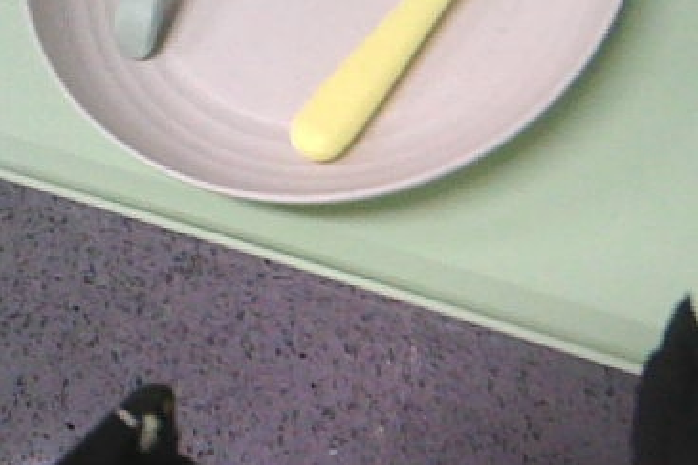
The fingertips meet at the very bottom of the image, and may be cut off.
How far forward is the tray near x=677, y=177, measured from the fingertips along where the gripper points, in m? 0.207
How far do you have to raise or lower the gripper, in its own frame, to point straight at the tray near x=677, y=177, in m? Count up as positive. -0.039
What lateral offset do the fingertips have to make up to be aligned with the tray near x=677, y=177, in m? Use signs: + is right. 0.094
